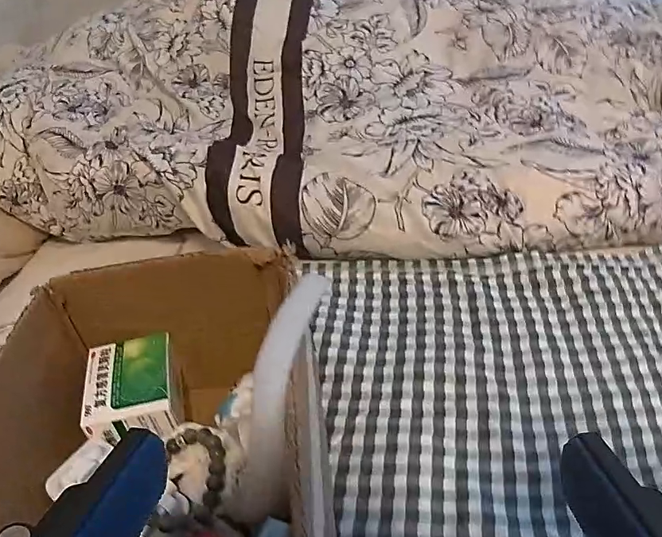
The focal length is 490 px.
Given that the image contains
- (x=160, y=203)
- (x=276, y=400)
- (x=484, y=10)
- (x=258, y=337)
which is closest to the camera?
(x=276, y=400)

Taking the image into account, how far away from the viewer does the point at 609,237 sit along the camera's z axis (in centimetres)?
51.2

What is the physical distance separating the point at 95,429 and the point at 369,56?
671 millimetres

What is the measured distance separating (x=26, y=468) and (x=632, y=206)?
2.137 ft

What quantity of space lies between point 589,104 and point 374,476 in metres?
0.60

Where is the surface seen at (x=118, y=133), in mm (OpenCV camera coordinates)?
(-319, -204, 667)

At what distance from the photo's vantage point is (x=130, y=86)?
77.9 cm

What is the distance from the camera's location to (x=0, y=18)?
1182mm

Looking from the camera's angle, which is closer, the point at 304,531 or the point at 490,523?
the point at 304,531

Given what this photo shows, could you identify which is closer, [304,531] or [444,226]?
[304,531]

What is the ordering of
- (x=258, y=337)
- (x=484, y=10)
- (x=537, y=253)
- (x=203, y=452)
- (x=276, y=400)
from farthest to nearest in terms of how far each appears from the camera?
(x=484, y=10)
(x=537, y=253)
(x=258, y=337)
(x=203, y=452)
(x=276, y=400)

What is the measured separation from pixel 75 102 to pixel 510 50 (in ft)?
2.35

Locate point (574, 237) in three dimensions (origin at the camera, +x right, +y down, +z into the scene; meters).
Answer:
(0.280, -0.039, 0.516)

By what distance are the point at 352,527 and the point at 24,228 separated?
75.1 cm

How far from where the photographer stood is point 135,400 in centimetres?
33.9

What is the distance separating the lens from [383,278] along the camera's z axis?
1.801 feet

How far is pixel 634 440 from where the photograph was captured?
32.2 cm

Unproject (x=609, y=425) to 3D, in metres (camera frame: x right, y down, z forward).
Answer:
(0.226, 0.127, 0.340)

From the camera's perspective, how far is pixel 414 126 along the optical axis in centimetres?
68.8

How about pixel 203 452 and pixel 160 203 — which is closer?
pixel 203 452

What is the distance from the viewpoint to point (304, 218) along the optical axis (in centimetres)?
56.7

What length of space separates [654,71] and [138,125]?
81.0 cm

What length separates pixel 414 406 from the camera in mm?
399
